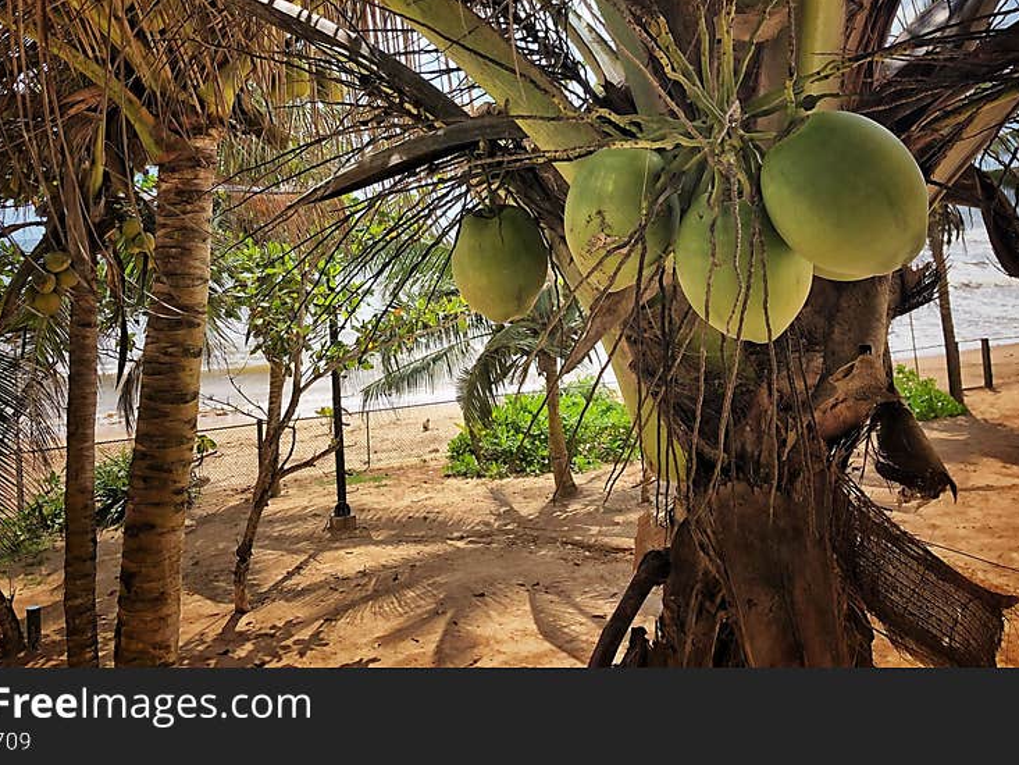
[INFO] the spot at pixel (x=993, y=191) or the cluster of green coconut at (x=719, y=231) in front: cluster of green coconut at (x=719, y=231)
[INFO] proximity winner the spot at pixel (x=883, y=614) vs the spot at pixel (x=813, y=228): spot at pixel (x=813, y=228)
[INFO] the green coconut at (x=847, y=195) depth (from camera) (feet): 4.7
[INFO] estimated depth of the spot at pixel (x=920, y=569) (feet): 6.4
